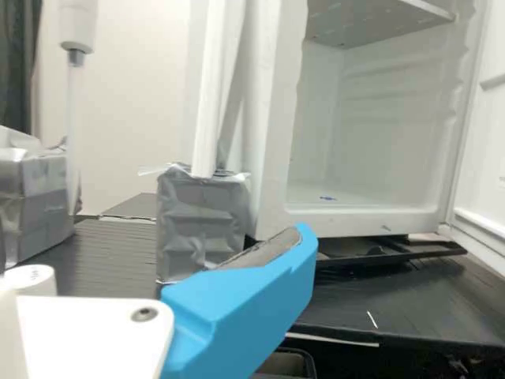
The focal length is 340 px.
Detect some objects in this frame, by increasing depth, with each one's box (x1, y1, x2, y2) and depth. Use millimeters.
- white pole: [192, 0, 228, 178], 359 mm
- silver duct-taped box: [156, 163, 249, 283], 365 mm
- silver duct-taped box: [0, 126, 73, 268], 400 mm
- black plastic tray: [317, 235, 467, 268], 498 mm
- white mini fridge: [219, 0, 505, 273], 732 mm

